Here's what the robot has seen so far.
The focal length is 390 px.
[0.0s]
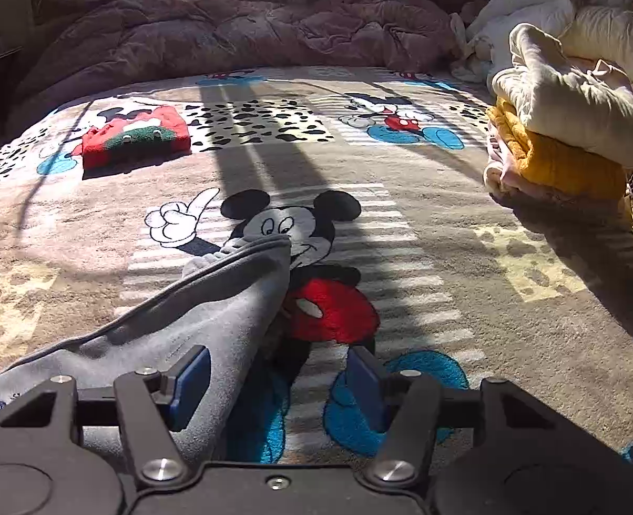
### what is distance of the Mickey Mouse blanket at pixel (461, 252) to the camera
About 15.9in

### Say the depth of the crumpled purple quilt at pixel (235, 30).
About 46.2in

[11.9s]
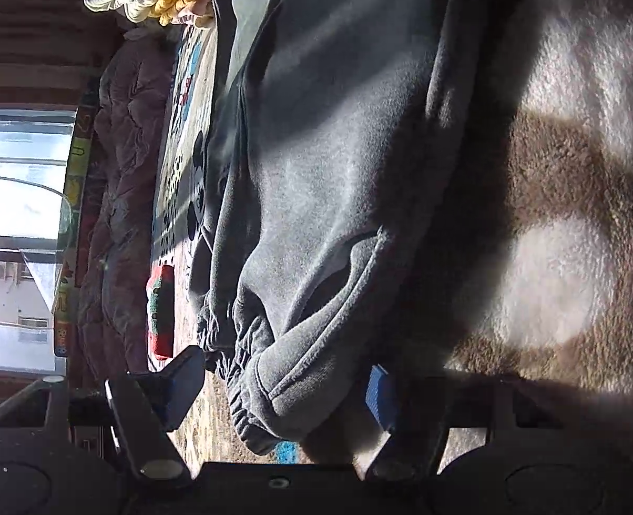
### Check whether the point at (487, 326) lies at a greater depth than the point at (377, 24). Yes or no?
No

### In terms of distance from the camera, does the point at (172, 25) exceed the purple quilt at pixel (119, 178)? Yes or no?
No

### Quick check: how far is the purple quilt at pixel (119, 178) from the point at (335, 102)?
About 62.4in

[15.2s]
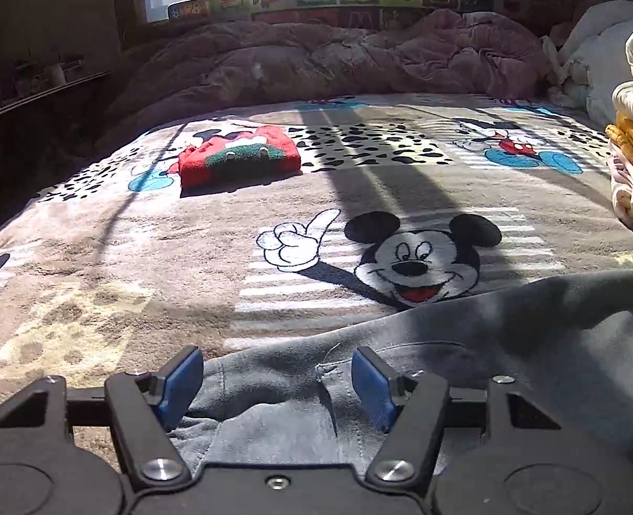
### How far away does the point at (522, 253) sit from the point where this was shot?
About 13.5in

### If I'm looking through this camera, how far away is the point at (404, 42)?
About 51.2in

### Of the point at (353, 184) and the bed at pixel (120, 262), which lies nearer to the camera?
The bed at pixel (120, 262)

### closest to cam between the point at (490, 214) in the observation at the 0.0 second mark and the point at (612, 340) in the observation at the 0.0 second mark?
The point at (612, 340) in the observation at the 0.0 second mark

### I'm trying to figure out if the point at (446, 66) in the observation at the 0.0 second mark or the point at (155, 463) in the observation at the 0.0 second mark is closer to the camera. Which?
The point at (155, 463) in the observation at the 0.0 second mark

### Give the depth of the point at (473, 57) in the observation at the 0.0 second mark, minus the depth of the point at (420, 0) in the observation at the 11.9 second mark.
42.9in

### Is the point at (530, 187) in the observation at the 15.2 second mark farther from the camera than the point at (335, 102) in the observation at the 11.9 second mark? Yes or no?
Yes

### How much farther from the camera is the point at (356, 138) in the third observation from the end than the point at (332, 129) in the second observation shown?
19.7in

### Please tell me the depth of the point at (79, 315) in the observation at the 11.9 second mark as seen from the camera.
About 58.4in

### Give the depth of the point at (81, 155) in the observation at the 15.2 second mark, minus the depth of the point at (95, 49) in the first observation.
7.3in

